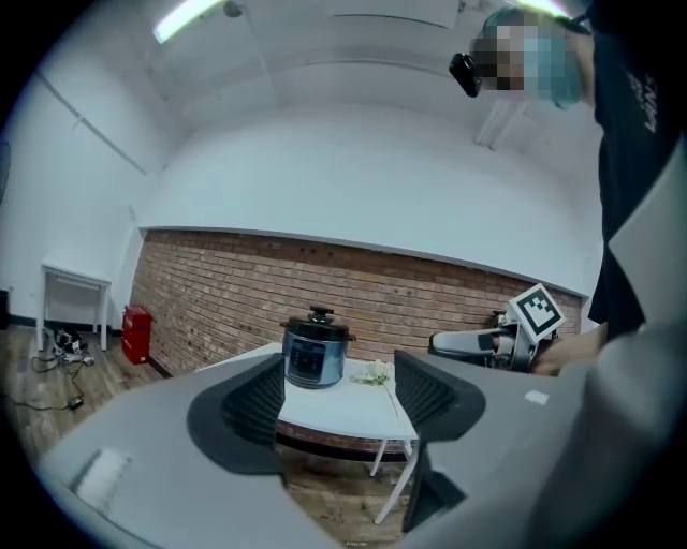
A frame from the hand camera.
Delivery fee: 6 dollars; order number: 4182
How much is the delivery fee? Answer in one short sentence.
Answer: The delivery fee is 6 dollars.
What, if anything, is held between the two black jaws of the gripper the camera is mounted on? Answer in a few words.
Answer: Nothing, the jaws are empty.
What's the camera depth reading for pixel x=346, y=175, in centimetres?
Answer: ~102.3 centimeters
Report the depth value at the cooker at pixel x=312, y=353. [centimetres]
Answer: ~48.0 centimeters
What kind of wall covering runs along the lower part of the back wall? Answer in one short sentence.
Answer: The lower part of the back wall is covered in brick.
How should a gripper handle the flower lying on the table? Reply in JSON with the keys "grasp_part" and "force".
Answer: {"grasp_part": "stem", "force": "gentle"}
